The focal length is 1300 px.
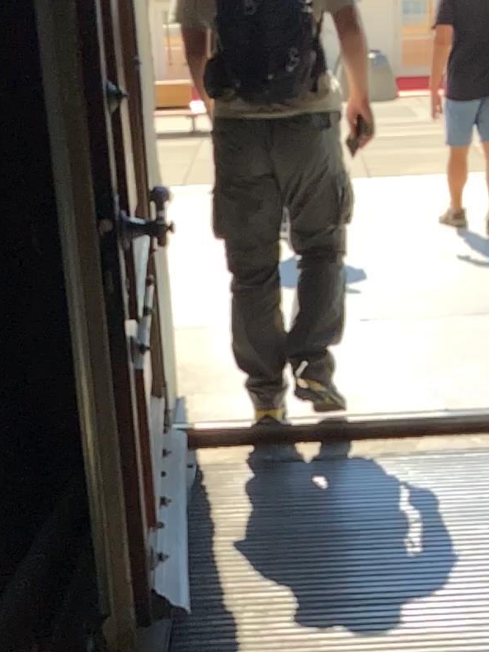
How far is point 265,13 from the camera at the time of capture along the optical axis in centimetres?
378

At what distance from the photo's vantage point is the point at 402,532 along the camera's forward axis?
3.44 m

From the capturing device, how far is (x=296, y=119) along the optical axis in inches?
157

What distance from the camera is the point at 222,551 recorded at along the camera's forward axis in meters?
3.54

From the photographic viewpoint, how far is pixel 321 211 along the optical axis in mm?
4153

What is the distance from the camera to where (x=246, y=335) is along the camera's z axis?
429 cm
